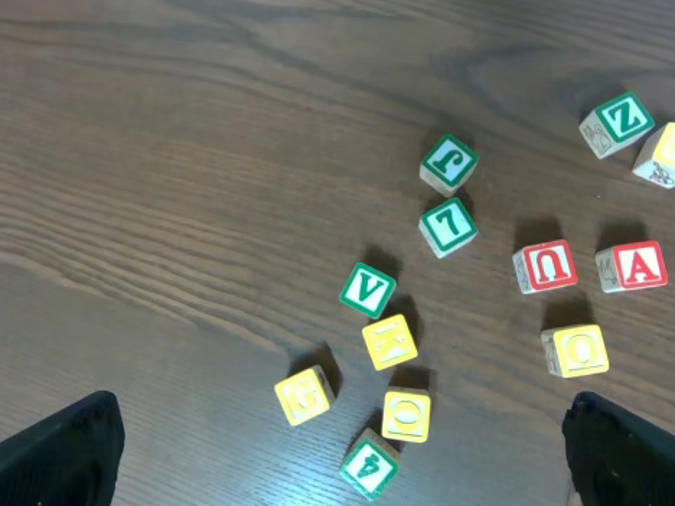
What's the camera depth reading for the spot at (665,327)? (Unit: millimetres) No need to be exact. 321 millimetres
How far away does the spot at (202,314) sit from the point where this was shot? (Unit: millimetres) No need to be exact. 367 millimetres
Give me the range from the camera to the spot at (237,264). (Unit: millimetres) No need to be exact. 369 millimetres
So how far is the spot at (472,289) from the spot at (202,314)? (Unit: millimetres) No need to be exact. 207 millimetres
